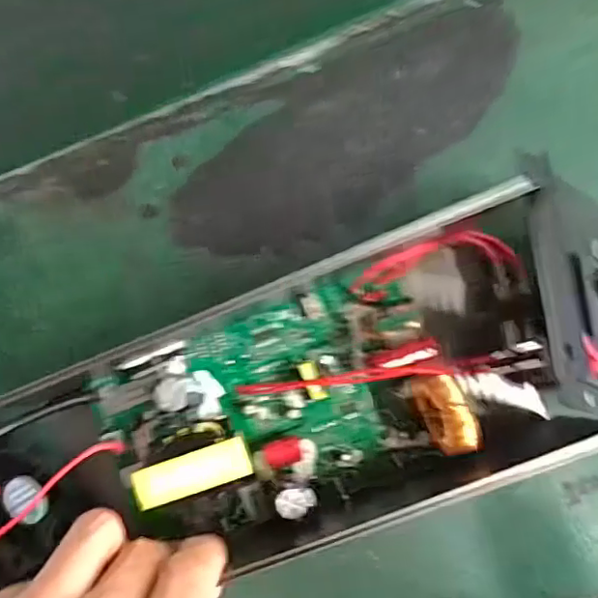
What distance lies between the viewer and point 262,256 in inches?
11.00

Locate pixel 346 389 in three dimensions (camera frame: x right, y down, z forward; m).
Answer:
(0.019, 0.042, 0.266)

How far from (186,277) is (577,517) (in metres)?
0.21

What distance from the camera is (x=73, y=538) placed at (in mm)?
169

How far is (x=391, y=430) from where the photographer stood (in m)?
0.27

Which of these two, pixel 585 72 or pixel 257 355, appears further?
pixel 585 72

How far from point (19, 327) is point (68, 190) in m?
0.07

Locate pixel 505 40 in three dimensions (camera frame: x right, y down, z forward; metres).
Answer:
(0.090, -0.118, 0.306)

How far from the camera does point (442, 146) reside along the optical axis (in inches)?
11.61

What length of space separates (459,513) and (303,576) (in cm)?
8.0

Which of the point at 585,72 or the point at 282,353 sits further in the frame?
the point at 585,72

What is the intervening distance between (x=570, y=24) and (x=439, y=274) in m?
0.13

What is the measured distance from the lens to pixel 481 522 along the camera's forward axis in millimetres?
278

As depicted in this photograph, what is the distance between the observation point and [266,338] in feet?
0.88

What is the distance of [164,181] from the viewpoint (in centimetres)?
28.0

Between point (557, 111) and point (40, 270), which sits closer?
point (40, 270)

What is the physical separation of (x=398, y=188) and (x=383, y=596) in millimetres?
193

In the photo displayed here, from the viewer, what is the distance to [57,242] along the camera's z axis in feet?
0.89

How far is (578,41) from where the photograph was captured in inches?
12.12

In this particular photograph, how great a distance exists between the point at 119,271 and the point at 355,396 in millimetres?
129

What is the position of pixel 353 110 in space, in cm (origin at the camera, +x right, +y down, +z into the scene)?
(2.2, -8.8, 29.4)
